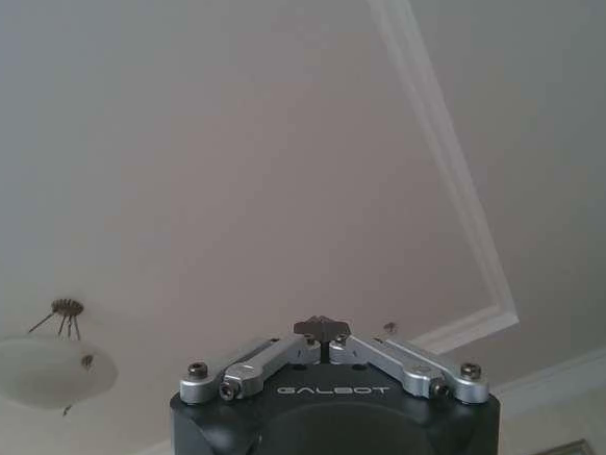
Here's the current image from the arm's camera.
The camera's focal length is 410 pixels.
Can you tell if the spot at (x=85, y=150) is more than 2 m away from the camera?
No.
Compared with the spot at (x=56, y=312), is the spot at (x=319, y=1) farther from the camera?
No.
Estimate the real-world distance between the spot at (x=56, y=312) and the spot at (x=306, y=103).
1.62 m.
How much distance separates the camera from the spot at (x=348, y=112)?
1.55 m.
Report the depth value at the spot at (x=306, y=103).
1.50 m.
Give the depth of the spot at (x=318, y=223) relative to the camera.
1.90 m.
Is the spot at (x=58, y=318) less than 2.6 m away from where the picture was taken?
Yes.
